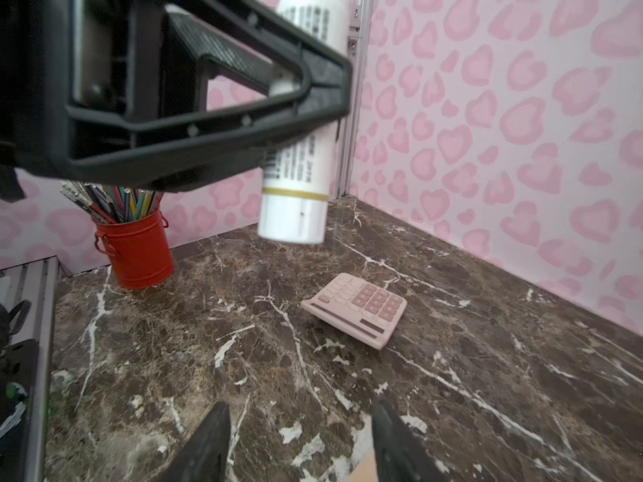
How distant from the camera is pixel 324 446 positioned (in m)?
0.270

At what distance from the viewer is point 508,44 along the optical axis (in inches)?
19.75

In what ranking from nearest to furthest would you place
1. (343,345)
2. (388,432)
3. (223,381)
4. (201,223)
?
(388,432) < (223,381) < (343,345) < (201,223)

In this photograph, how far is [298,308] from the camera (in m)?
0.421

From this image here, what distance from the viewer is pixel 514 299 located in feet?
1.587

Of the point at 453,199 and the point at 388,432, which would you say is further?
the point at 453,199

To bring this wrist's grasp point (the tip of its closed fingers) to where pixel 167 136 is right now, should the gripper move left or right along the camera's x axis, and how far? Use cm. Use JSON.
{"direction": "left", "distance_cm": 3.3}

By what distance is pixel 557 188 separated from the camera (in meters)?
0.501

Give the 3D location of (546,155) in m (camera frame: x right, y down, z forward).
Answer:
(0.384, -0.139, 0.501)

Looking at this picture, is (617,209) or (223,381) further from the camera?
(617,209)

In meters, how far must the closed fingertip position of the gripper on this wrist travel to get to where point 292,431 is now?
0.228

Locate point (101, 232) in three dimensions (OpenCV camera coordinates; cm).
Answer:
(-32.2, -1.2, 36.9)

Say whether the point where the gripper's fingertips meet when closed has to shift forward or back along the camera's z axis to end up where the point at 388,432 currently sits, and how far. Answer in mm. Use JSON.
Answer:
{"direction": "back", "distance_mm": 18}

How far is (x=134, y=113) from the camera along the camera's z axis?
0.232 feet

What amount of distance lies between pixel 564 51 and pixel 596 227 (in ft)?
0.872

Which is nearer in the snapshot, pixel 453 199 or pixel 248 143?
pixel 248 143

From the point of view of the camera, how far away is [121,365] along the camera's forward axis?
0.314 m

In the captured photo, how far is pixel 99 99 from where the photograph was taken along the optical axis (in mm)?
64

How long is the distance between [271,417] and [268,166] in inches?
11.11

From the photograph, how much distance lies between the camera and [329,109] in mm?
82

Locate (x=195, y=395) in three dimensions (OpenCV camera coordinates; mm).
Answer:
(-144, 164, 296)

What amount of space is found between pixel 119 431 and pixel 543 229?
69.4cm

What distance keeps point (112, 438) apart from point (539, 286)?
693mm

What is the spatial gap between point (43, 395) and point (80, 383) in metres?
0.033

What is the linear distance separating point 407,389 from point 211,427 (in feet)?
1.018

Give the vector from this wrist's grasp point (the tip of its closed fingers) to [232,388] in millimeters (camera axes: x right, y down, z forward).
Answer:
(-96, 110, 213)

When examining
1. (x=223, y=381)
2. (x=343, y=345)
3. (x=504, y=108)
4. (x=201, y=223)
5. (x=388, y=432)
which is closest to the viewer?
(x=388, y=432)
